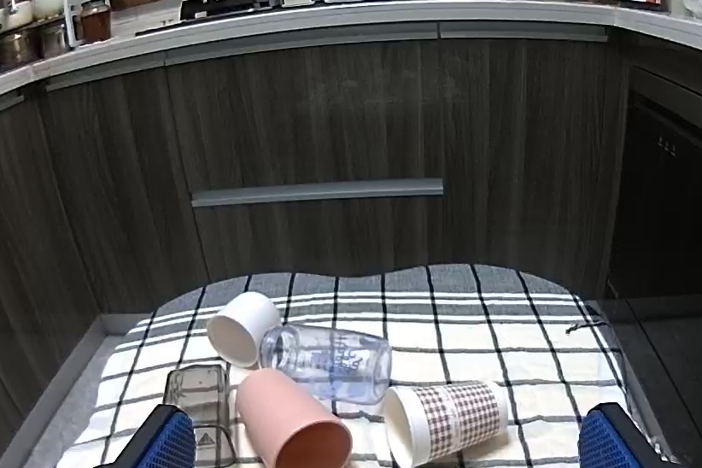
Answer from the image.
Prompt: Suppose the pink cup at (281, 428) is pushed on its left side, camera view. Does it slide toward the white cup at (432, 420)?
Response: Yes

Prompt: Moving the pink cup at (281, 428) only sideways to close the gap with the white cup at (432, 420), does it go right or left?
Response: Right

